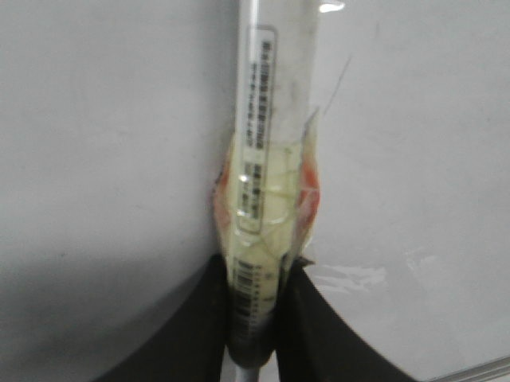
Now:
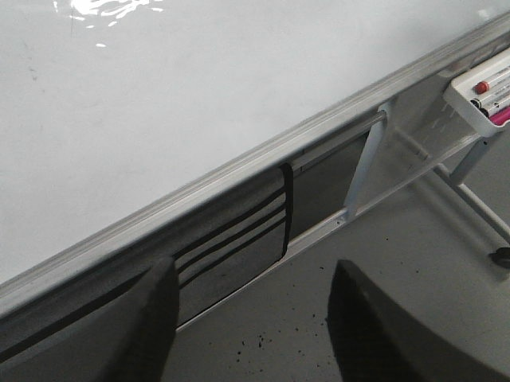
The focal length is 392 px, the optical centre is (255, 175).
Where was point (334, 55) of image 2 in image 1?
out of view
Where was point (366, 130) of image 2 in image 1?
out of view
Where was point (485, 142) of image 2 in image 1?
out of view
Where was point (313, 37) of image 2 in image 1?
out of view
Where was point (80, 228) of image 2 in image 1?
out of view
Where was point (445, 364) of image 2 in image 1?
on the gripper
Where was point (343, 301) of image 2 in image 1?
on the gripper
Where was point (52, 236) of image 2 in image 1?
out of view
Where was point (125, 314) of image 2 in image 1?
on the gripper
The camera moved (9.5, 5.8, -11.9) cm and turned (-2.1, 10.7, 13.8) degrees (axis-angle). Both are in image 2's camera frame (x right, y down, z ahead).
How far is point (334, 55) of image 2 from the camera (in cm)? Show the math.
Same point in image 1: out of view, so can't triangulate
Depth ≈ 30.2 cm
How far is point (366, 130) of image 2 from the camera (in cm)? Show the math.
Same point in image 1: out of view, so can't triangulate
Depth ≈ 47.9 cm
